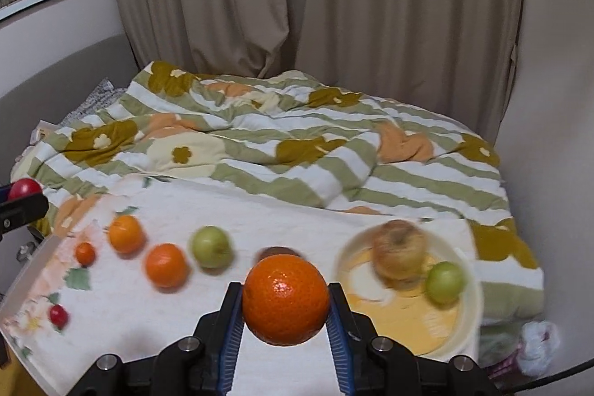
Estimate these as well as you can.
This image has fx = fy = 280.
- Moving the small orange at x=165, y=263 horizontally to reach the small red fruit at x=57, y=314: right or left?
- Left.
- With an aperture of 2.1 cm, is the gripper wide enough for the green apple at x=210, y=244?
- No.
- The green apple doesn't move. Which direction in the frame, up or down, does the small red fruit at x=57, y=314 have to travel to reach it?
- Up.
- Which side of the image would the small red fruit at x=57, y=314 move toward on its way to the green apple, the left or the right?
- Right.
